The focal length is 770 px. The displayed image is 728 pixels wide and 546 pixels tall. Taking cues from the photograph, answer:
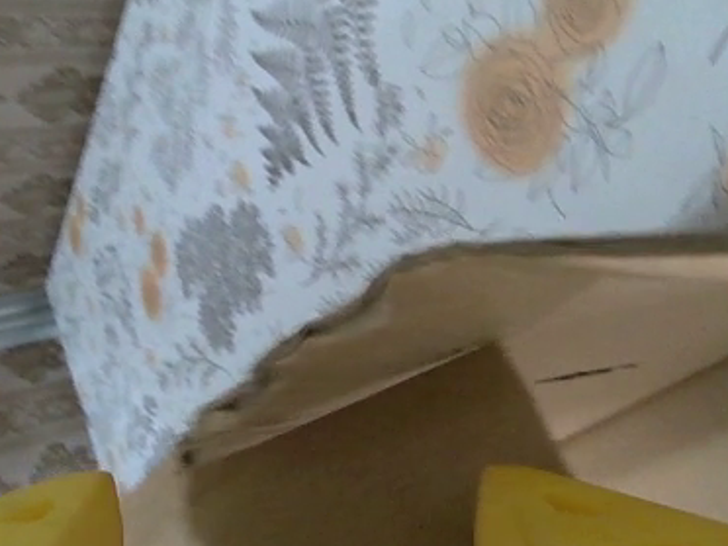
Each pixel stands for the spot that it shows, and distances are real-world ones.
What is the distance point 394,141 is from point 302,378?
0.741ft

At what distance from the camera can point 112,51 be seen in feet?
1.823

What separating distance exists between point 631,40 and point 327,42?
0.147m

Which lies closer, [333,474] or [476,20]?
[333,474]

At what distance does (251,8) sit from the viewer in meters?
0.371

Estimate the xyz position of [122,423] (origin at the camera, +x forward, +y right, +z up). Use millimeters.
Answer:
(659, -211, -131)

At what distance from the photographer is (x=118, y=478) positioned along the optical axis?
2.285 ft

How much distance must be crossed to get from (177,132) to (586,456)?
31.9 cm

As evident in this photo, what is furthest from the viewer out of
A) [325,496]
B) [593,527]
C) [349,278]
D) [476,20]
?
[349,278]

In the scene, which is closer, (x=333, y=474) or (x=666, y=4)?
(x=333, y=474)

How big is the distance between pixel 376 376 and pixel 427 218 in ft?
0.662

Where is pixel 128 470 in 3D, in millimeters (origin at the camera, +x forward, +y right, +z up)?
(665, -207, -173)

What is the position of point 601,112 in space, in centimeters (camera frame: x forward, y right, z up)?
(22.8, 6.9, 4.7)

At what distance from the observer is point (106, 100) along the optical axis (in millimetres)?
561

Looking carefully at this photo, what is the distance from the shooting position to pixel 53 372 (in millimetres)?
846

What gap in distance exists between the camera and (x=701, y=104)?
0.205 m

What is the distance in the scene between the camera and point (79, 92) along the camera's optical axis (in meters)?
0.580

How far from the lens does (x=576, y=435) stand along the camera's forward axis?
25.0cm

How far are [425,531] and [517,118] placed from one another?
177 mm

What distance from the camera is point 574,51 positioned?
231 mm

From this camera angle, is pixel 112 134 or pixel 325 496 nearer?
pixel 325 496

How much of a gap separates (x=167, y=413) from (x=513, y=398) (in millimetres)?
492

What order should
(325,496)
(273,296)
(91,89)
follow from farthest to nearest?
(91,89) → (273,296) → (325,496)
